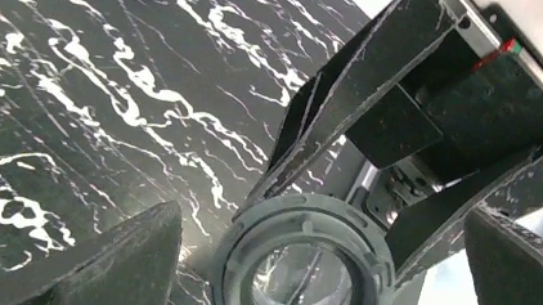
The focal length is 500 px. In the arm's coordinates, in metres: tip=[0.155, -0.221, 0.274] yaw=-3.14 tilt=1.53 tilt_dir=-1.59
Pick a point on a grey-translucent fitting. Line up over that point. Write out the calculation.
Grey-translucent fitting: at (278, 245)
Where the gripper would land: (257, 260)
Error right in the picture ≈ 0.005 m
Error up in the picture ≈ 0.005 m
Picture right, in the arm's axes = (cos(yaw), sin(yaw)) = (cos(-3.14), sin(-3.14)) = (-1.000, -0.002)
Picture up, in the arm's axes = (-sin(yaw), cos(yaw)) = (0.002, -1.000)
Move = error right · picture right + error up · picture up = 0.005 · (-1.000, -0.002) + 0.005 · (0.002, -1.000) = (-0.005, -0.005) m
New position = tip + move = (0.155, -0.221) + (-0.005, -0.005) = (0.150, -0.226) m
Length of the move = √((-0.005)² + (-0.005)²) = 0.007 m
Already lined up (within 0.02 m)? 0.007 < 0.02, so yes
